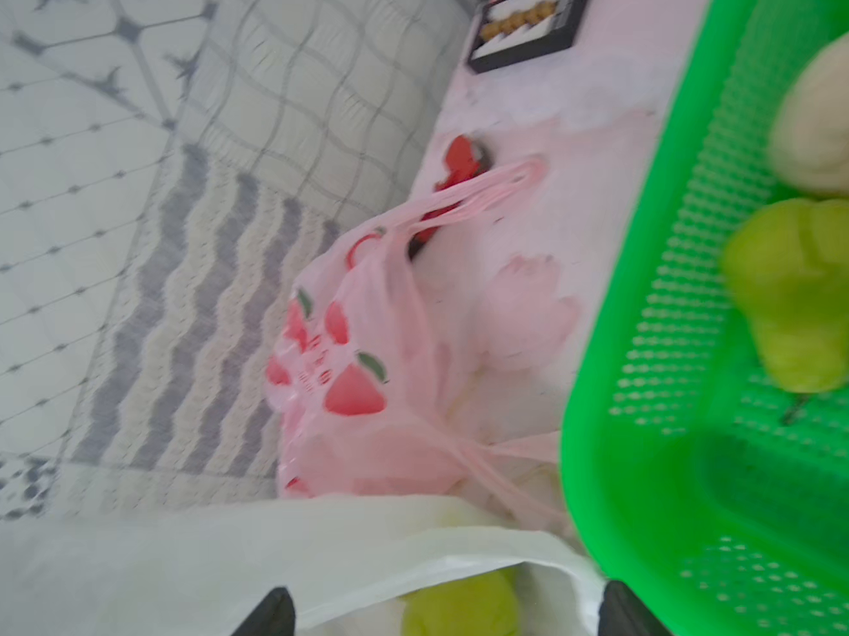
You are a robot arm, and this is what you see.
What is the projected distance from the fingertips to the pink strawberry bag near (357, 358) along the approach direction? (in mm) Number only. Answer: 262
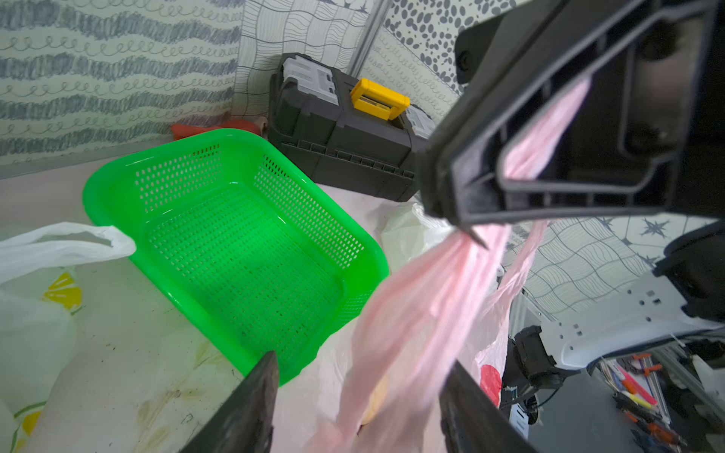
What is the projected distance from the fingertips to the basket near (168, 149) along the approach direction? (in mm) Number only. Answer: 305
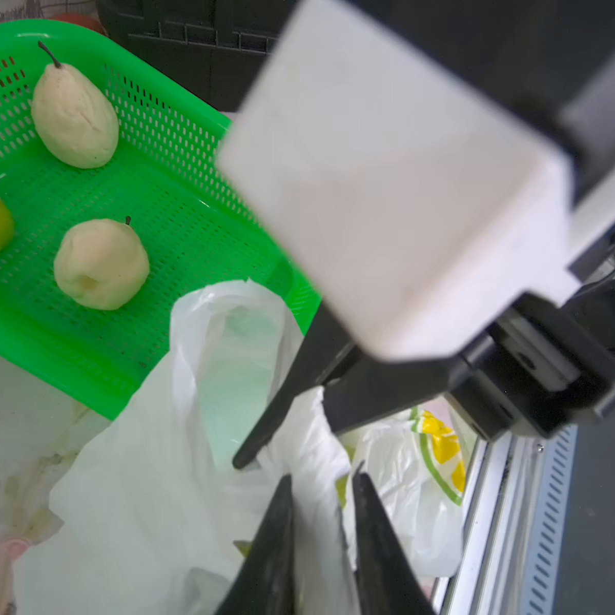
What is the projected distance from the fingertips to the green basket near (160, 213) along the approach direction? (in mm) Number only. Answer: 324
